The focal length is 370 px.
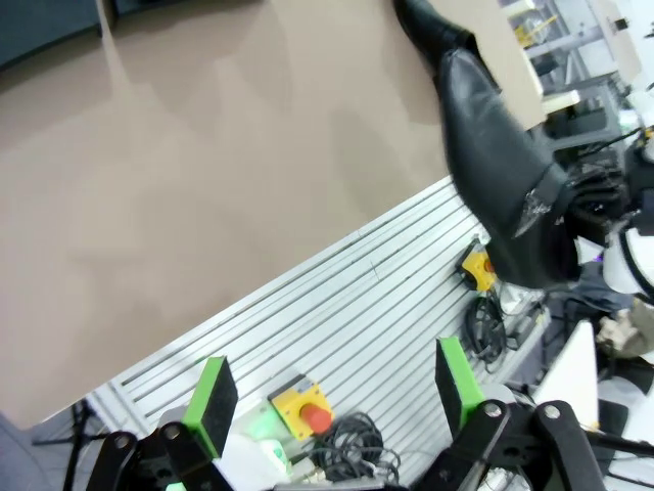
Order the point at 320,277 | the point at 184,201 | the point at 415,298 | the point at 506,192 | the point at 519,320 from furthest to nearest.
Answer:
the point at 519,320
the point at 415,298
the point at 320,277
the point at 184,201
the point at 506,192

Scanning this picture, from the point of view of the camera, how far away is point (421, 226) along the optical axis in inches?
29.26

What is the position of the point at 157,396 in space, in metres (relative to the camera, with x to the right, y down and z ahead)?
(-0.259, 0.214, 0.483)

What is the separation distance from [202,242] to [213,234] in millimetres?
15

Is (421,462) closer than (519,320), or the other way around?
(421,462)

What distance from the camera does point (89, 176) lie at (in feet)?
1.08

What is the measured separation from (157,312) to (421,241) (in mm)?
533

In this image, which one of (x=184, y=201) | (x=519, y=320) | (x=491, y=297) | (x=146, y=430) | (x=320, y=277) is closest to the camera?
(x=184, y=201)

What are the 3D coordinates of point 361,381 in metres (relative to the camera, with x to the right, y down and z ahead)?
(0.055, 0.241, 0.668)

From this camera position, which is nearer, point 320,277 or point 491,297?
point 320,277

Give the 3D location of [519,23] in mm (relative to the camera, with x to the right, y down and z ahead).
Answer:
(657, -801, 1003)

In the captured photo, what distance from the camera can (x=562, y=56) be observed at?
1965mm

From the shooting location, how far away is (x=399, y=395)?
2.352ft

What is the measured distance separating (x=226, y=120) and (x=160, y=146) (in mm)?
84

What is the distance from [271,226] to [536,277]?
0.30 metres

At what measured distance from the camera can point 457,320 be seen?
802 mm

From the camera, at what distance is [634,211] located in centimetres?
27.6

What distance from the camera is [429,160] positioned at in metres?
0.57

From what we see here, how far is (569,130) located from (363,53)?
242.7 centimetres

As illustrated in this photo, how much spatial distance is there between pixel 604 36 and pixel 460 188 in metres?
1.99

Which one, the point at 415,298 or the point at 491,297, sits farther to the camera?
the point at 491,297

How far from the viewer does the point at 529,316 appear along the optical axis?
3.002 ft

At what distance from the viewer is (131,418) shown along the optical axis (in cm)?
45.8
